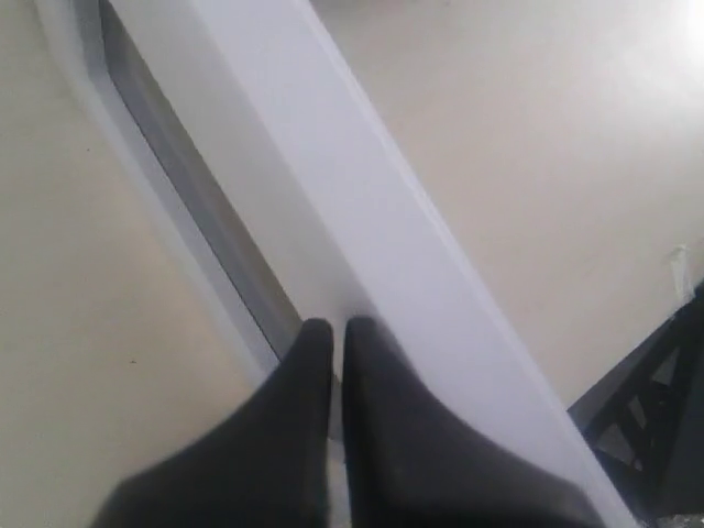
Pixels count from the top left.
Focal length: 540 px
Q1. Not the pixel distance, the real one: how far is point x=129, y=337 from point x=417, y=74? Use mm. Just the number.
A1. 311

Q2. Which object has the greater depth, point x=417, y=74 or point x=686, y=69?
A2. point x=686, y=69

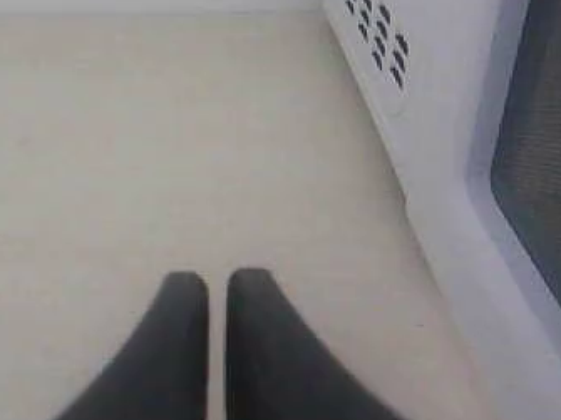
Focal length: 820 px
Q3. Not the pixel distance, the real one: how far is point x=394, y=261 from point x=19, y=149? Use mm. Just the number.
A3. 233

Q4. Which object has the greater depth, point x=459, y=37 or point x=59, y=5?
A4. point x=59, y=5

